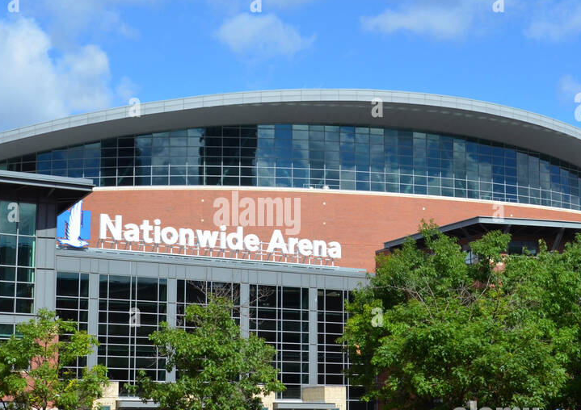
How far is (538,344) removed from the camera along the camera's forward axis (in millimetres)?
27187

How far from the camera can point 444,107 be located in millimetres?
77716

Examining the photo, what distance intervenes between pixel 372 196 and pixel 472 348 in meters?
50.9

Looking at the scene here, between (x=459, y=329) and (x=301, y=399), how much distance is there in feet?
129

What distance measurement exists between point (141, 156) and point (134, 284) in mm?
20199

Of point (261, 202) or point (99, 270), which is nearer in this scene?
point (99, 270)

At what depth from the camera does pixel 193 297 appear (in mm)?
61863

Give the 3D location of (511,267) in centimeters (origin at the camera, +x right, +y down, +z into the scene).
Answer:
(951, 271, 4404)

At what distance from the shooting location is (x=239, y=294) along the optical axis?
63.1 metres

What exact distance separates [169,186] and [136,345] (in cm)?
1914

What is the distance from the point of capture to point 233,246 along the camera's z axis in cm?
7047

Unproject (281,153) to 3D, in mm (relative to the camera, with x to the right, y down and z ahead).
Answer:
(-693, -3942, 78405)

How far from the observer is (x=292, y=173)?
254ft

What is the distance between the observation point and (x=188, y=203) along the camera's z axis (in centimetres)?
7437

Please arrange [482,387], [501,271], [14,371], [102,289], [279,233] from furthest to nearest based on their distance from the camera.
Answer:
[279,233] > [102,289] > [501,271] > [14,371] > [482,387]

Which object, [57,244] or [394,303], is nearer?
[394,303]

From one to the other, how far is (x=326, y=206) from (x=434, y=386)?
49231mm

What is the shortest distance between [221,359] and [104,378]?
7433 mm

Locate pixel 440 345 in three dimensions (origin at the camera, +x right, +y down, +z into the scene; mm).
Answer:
(3853, 3596, 26021)

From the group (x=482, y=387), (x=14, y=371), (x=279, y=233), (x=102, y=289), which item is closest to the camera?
(x=482, y=387)

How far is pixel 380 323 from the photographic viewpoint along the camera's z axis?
4390cm

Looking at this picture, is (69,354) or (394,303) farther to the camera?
(394,303)

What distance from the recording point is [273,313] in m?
64.1
